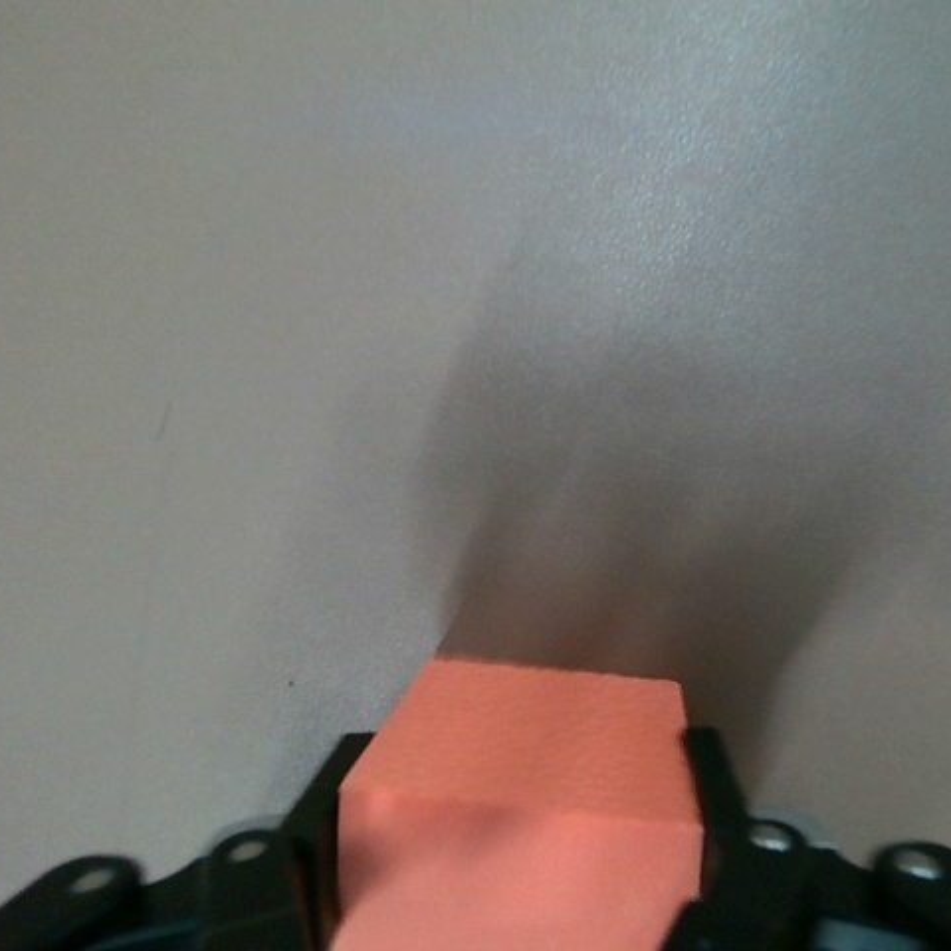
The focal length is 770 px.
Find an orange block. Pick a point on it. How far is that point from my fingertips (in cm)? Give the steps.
Where the fingertips would meet: pixel (530, 757), depth ≈ 16.4 cm
Orange block: pixel (522, 813), depth ≈ 12.0 cm
Forward = object depth - fingertip depth = 12.0 - 16.4 = -4.4 cm
Right of the fingertips ≈ 0.1 cm
Down from the fingertips ≈ -0.7 cm
Distance = sqrt(forward^2 + right^2 + down^2) = sqrt((-4.4)^2 + 0.1^2 + (-0.7)^2) = 4.5 cm
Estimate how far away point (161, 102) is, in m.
0.169
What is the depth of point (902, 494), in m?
0.167
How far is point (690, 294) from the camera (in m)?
0.165
